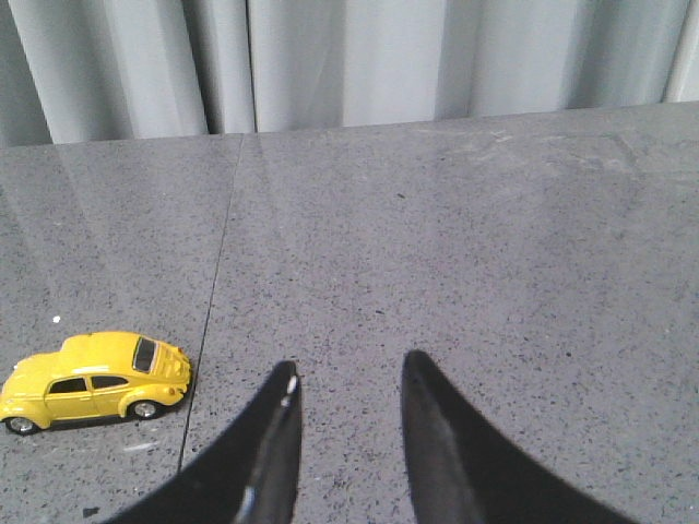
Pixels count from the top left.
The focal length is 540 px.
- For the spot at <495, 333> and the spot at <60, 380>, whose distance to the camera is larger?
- The spot at <495, 333>.
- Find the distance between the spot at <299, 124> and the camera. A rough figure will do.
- Approx. 691mm.
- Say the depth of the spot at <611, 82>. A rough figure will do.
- Approx. 703mm.
